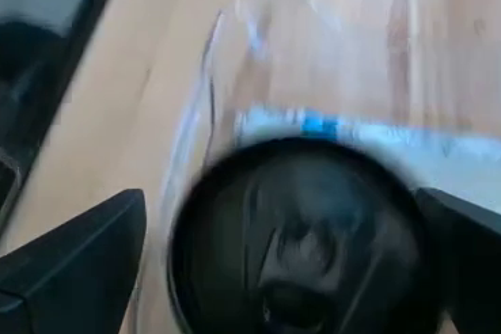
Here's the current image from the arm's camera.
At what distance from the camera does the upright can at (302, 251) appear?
~9.0 cm.
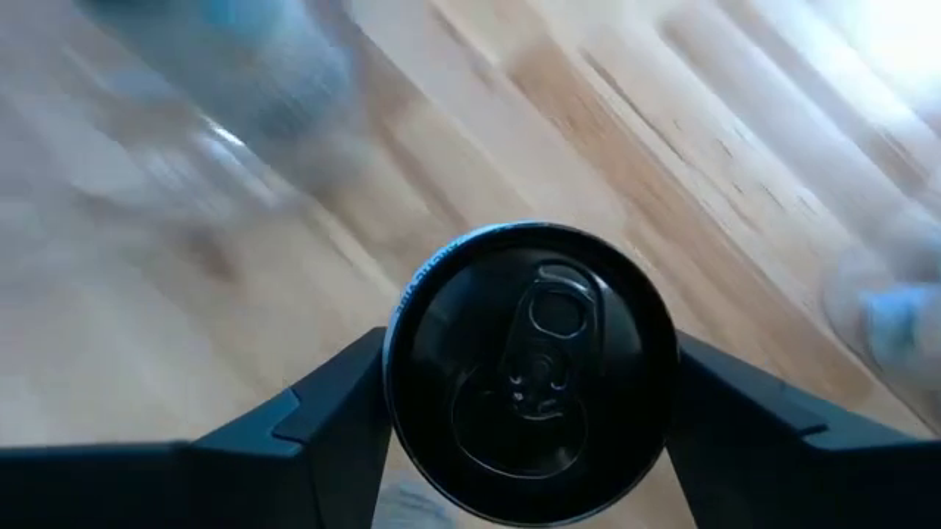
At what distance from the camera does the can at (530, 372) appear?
~8.6 cm.
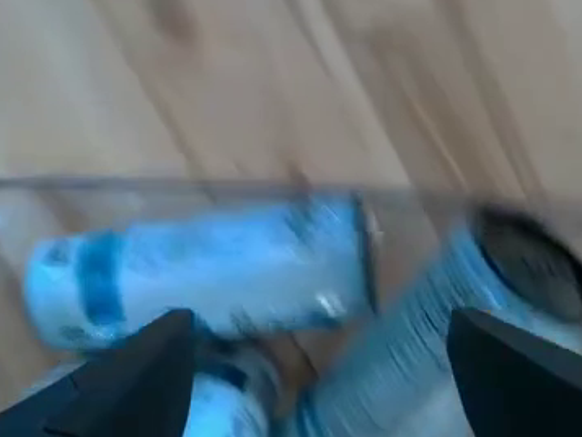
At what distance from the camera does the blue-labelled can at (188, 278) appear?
~21.8 cm.
